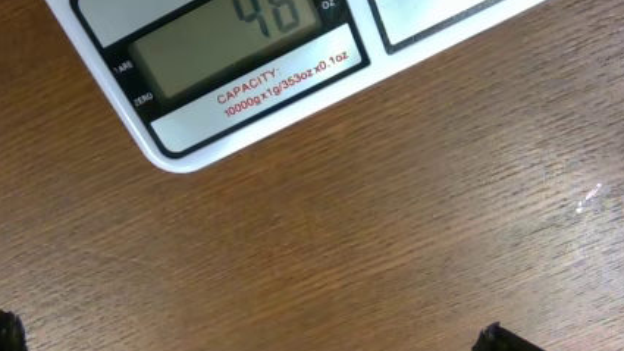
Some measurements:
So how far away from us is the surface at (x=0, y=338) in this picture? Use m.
0.080m
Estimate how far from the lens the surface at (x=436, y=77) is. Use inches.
6.4in
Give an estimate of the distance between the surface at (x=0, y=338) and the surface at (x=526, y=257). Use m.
0.175m
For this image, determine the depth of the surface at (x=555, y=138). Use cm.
17.6cm
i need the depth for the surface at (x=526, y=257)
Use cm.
19.0cm
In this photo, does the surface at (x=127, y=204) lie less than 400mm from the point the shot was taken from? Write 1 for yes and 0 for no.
1
